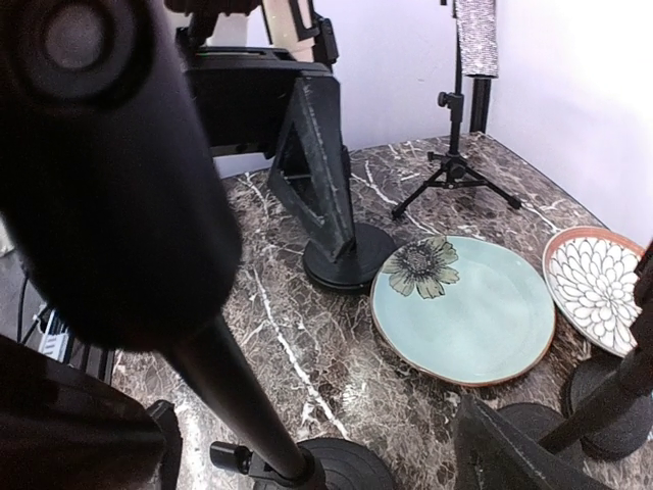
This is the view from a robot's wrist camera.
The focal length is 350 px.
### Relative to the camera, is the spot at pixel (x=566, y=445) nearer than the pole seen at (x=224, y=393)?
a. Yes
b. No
b

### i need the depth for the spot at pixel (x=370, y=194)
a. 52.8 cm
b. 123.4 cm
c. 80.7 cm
a

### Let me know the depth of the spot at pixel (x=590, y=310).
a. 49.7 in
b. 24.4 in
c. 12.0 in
c

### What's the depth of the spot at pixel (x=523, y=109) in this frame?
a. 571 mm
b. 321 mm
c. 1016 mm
a

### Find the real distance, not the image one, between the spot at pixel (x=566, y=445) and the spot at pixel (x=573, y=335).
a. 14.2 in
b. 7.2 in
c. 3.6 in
b

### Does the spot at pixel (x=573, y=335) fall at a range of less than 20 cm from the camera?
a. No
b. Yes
a

